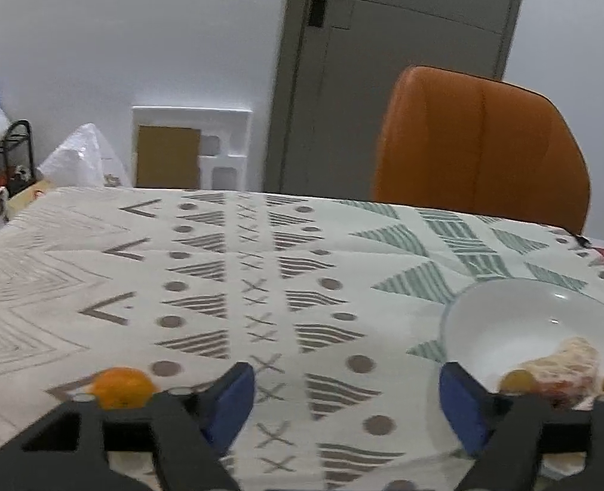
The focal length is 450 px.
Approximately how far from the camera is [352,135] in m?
1.73

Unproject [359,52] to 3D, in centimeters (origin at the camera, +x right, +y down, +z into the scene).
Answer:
(20.3, -73.2, 156.9)

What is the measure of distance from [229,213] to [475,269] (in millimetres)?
259

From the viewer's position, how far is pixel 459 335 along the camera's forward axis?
0.944 ft

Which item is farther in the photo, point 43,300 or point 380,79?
point 380,79

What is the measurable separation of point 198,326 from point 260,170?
4.921 ft

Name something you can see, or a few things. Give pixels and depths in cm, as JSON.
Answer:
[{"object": "loose orange", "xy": [123, 387], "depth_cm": 21.1}, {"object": "orange chair", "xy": [479, 148], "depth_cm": 79.2}]

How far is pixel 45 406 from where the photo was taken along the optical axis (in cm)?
22.1

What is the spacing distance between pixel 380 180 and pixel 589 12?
1.09 meters

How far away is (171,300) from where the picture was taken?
32.8cm

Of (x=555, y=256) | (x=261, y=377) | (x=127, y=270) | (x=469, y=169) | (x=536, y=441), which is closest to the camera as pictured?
(x=536, y=441)

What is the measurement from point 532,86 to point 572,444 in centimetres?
169.0

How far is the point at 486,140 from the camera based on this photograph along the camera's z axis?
0.79m

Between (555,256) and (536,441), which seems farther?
(555,256)

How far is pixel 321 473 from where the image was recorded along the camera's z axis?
0.22 m

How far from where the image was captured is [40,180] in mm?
1630

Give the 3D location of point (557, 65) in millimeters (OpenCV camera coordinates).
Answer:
(866, -641, 1267)

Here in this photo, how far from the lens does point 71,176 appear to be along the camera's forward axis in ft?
4.76
